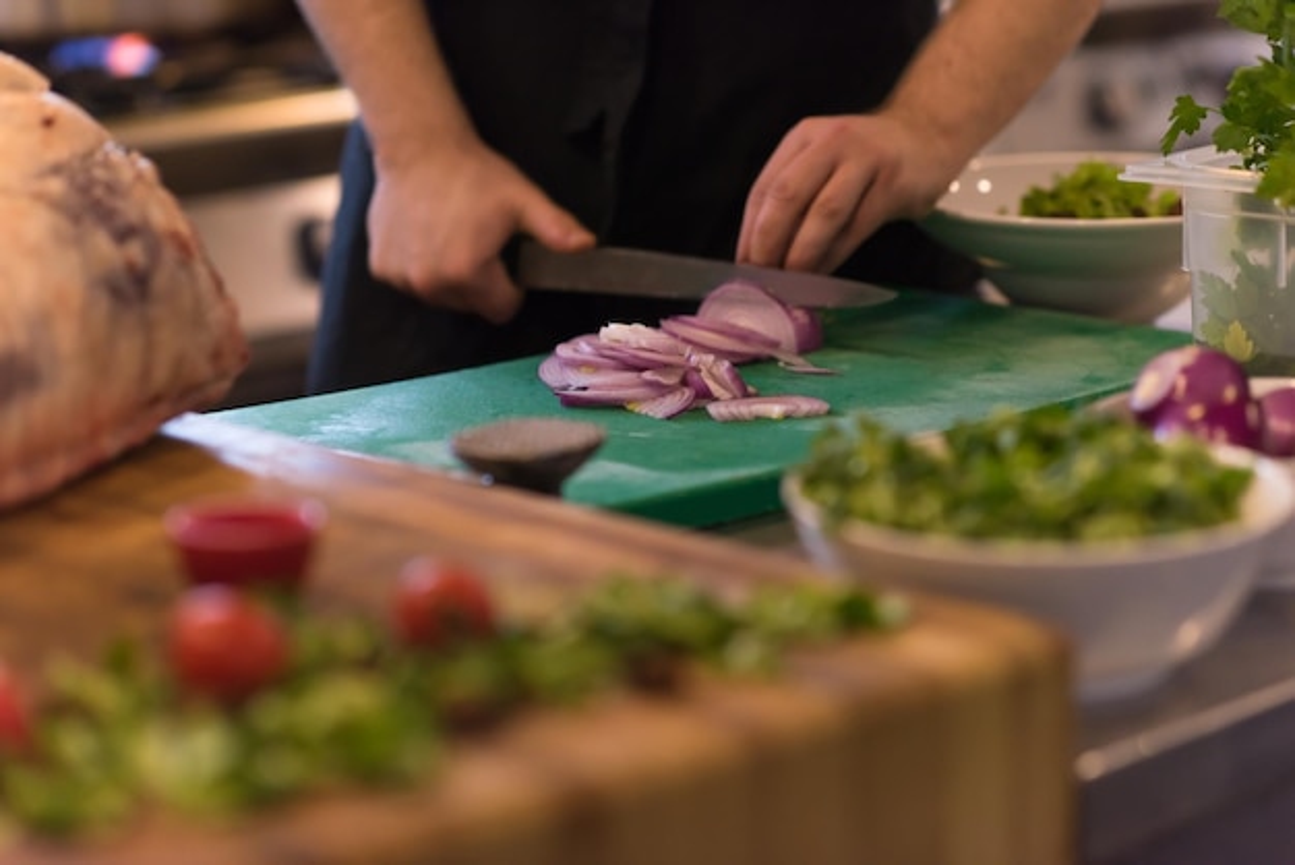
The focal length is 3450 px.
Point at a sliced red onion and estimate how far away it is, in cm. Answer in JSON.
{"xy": [691, 359], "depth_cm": 180.7}
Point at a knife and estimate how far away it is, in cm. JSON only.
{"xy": [679, 278], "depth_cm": 196.5}
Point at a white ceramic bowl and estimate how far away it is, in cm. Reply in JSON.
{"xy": [1060, 243], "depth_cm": 200.9}
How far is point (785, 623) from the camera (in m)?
1.32
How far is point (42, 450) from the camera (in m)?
1.53
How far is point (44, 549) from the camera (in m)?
1.47
